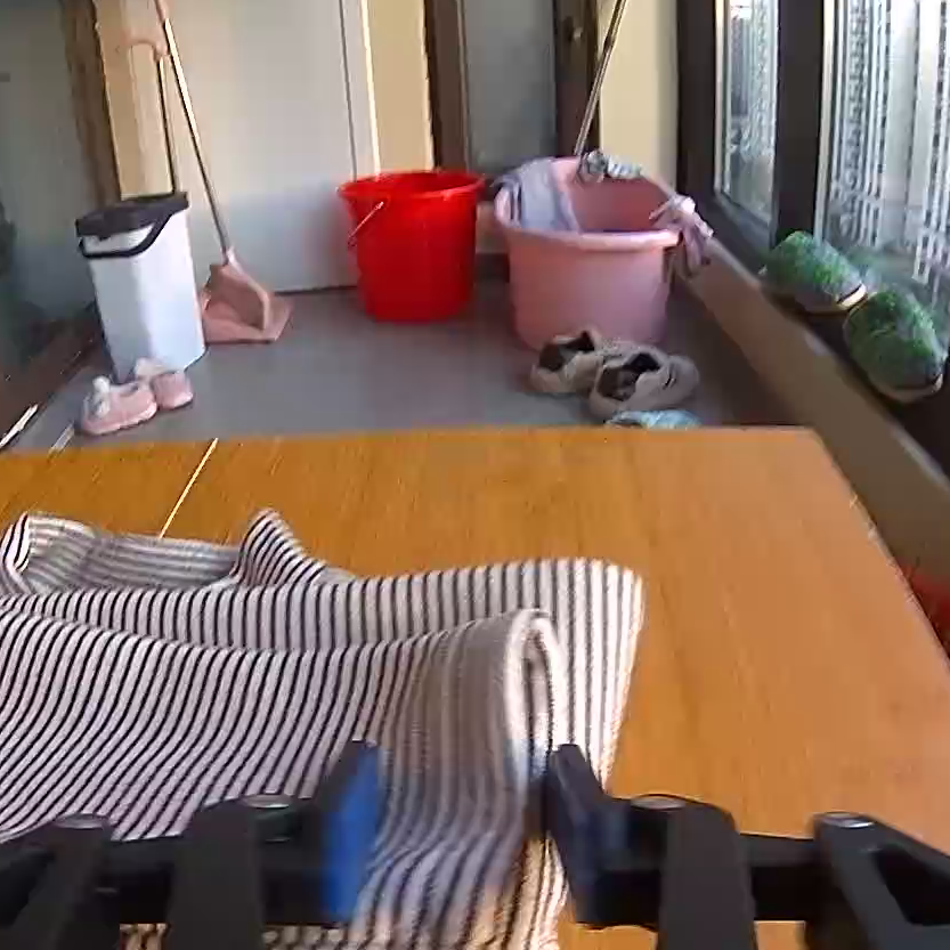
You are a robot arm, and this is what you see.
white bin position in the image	(141, 282)
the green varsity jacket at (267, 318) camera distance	No green varsity jacket in view
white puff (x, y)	Not found
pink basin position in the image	(592, 259)
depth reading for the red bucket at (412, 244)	1.83 m
